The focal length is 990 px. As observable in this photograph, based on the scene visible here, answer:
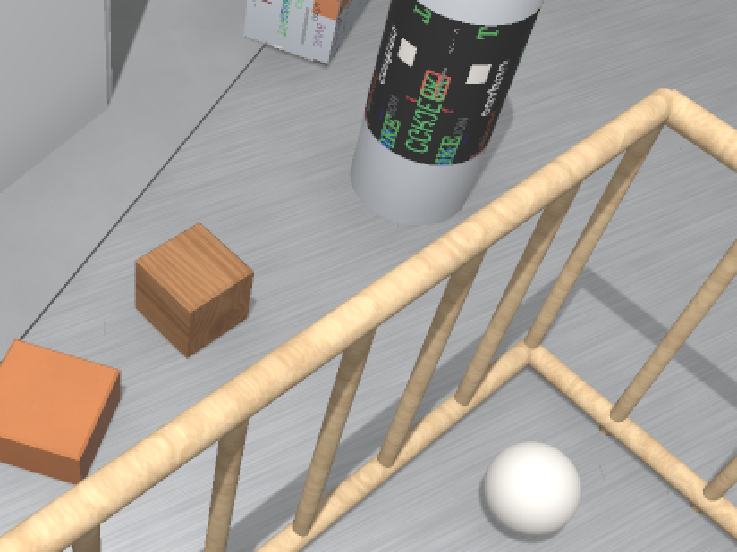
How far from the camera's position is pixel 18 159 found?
0.453 meters

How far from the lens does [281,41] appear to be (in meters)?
0.550

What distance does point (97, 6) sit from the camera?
45.1 centimetres

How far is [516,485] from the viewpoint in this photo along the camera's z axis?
371mm

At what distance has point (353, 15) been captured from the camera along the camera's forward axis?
56.7cm

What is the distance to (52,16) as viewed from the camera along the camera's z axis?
16.74 inches

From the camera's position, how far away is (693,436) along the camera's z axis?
1.446ft

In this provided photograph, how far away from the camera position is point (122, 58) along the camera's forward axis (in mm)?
528

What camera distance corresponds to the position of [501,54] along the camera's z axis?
42.1 centimetres
